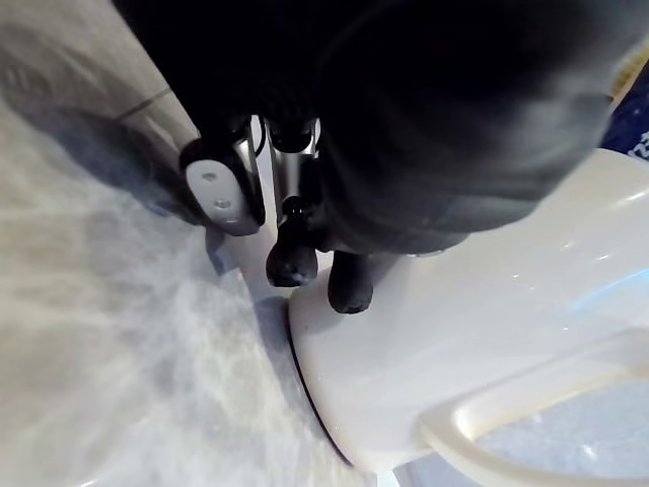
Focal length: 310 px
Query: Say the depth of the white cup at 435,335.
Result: The depth is 5 in.
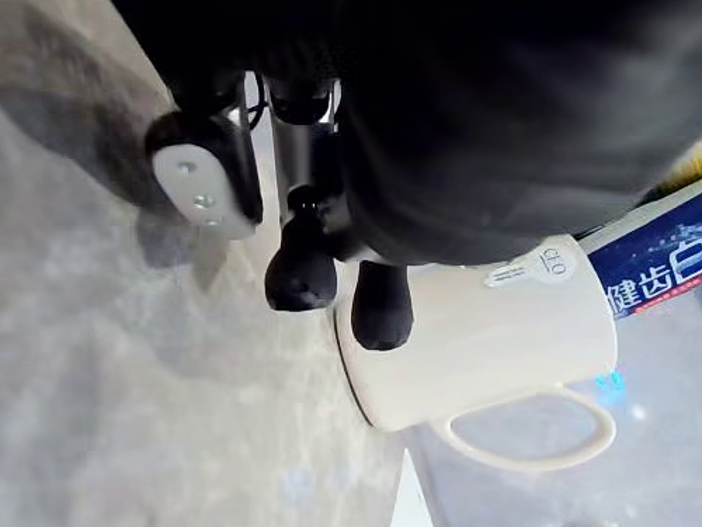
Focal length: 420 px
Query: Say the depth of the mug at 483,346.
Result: The depth is 7 in.
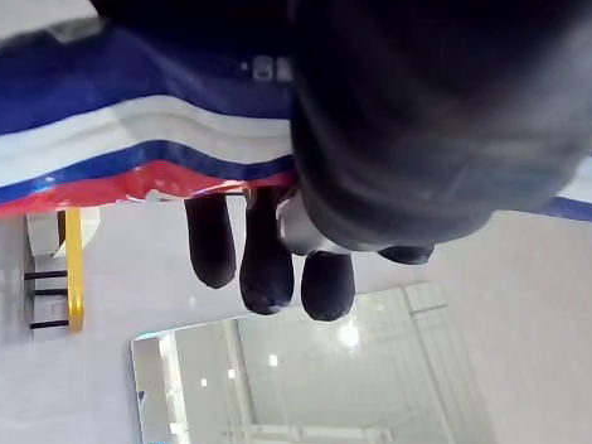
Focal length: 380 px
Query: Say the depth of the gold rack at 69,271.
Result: The depth is 15 in.
